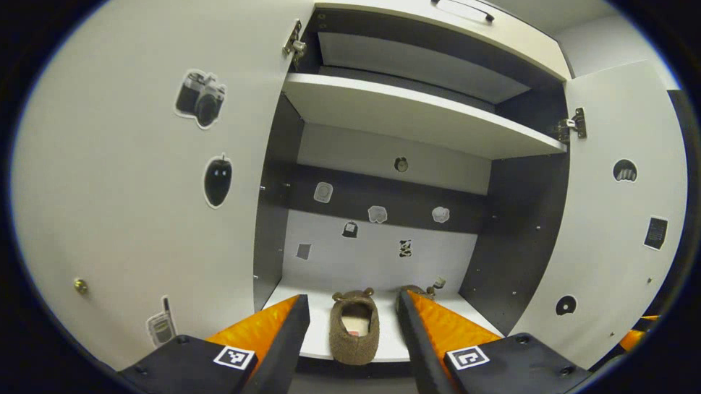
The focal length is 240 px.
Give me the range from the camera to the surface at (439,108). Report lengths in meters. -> The surface at (439,108) sits about 0.304 m away.
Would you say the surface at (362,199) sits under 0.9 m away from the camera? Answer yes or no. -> Yes
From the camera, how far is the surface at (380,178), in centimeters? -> Maybe 54.4 cm.
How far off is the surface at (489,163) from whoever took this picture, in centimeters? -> The camera is 55.1 cm from the surface at (489,163).
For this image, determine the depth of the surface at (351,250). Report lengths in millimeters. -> Looks like 557 mm.
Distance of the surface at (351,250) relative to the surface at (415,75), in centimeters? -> My estimate is 52.3 cm.
